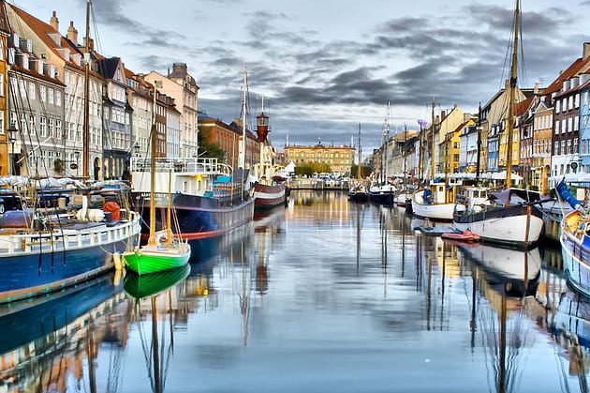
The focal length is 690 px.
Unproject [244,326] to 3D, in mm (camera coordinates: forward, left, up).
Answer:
(18219, 1323, -3443)

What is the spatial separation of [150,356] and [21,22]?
163 feet

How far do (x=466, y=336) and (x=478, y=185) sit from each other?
42.0 meters

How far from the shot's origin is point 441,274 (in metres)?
27.8

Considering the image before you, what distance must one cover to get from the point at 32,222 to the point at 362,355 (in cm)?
1204

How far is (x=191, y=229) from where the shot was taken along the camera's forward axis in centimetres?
4064

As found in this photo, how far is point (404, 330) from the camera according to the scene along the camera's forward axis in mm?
17673

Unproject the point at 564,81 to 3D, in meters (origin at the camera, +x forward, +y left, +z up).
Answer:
(74.70, -29.34, 12.55)

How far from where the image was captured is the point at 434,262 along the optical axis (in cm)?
3170

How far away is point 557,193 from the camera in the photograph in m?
33.8

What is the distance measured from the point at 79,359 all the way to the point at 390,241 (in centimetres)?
2855

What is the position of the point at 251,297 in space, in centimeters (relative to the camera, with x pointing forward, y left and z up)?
(2250, 142, -330)

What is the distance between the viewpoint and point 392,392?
12.4 meters

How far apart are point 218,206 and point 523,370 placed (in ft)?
103

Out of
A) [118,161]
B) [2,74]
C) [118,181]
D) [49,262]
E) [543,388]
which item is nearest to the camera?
[543,388]

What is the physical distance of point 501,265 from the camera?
30.2 meters

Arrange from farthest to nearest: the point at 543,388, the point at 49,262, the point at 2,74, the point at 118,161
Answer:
the point at 118,161 > the point at 2,74 > the point at 49,262 > the point at 543,388

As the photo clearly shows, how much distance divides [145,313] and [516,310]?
36.2 feet

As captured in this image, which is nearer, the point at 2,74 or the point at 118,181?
the point at 118,181

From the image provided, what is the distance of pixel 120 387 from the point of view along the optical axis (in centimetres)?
1302

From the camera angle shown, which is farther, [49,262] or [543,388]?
[49,262]

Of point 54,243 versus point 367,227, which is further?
point 367,227

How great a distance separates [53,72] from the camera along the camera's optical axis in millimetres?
58982
